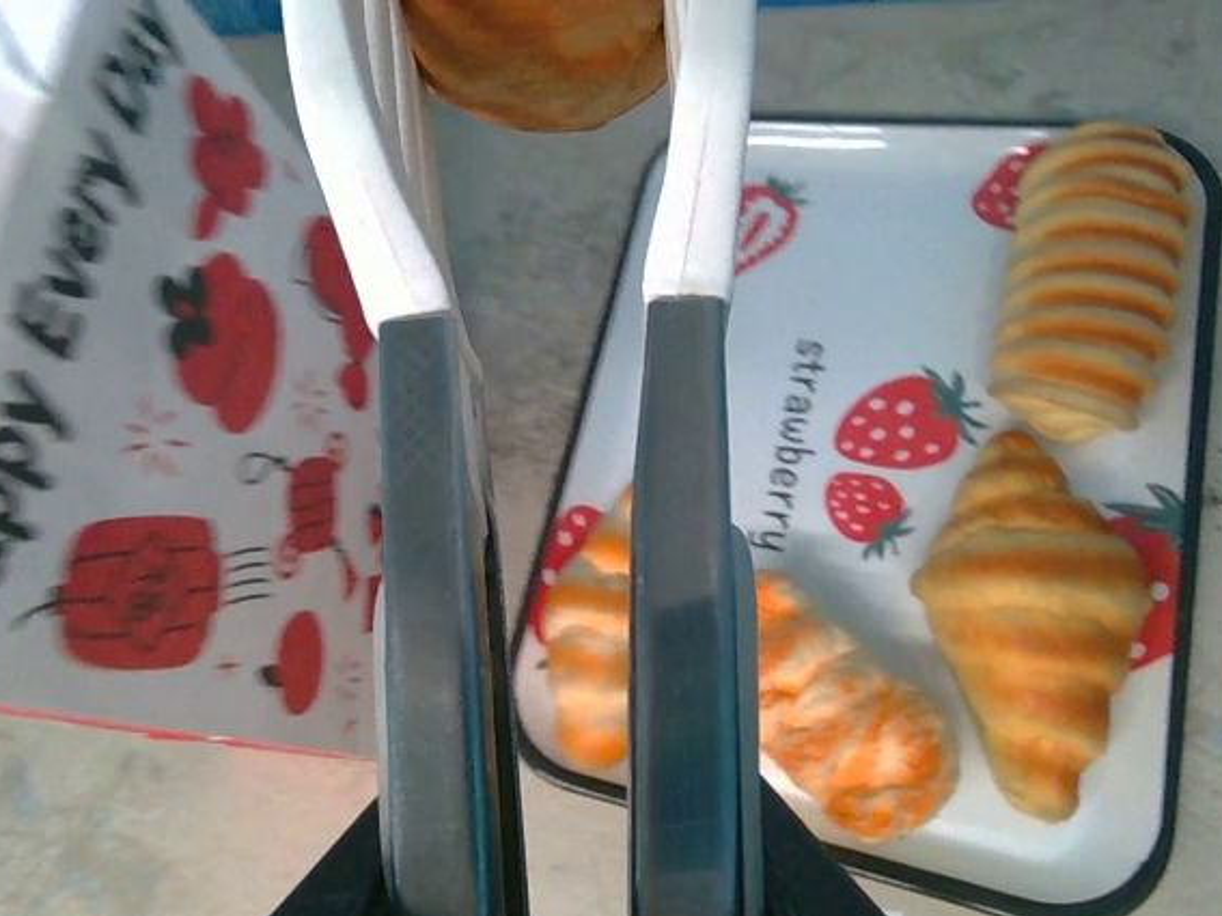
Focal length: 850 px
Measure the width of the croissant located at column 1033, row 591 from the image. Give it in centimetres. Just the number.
7.6
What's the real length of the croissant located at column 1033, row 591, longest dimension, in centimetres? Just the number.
11.8
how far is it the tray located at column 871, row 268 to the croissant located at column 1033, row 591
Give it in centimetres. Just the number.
18.7
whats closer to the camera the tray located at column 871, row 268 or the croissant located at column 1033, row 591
croissant
